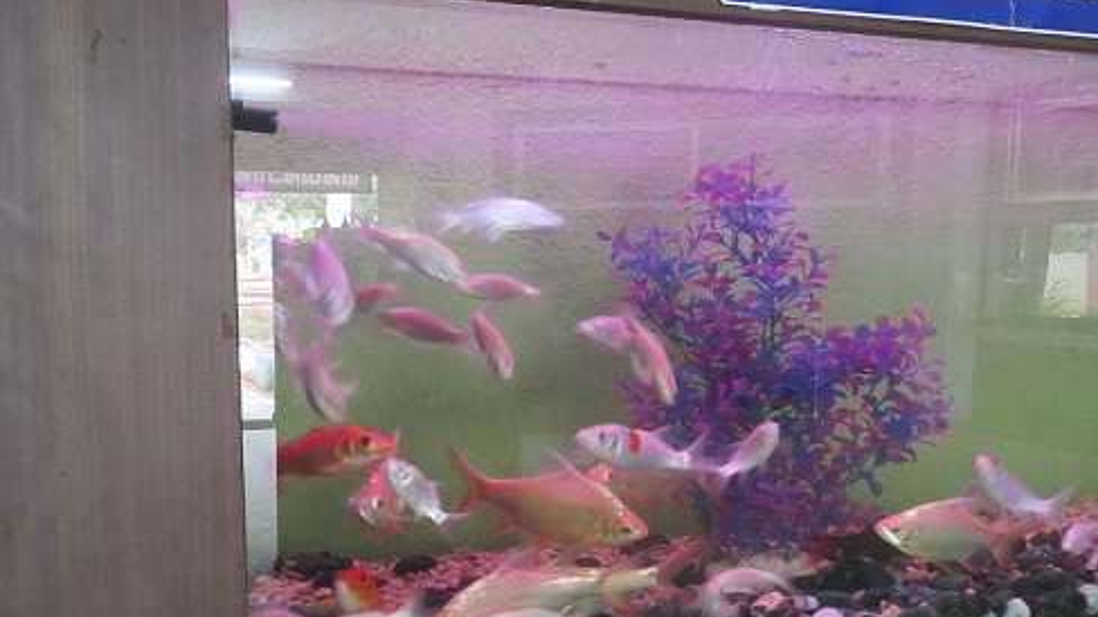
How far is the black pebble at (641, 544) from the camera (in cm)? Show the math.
Edge pixels: (620, 553), (667, 537)
Physical size ≈ 8.6 cm
Size in the image = sqrt((667 - 620)^2 + (553 - 537)^2) = 50 px
Focal length ≈ 1000 px
Depth = focal length * physical size / size in the image = 1000 * 8.6 / 50 = 172.0 cm
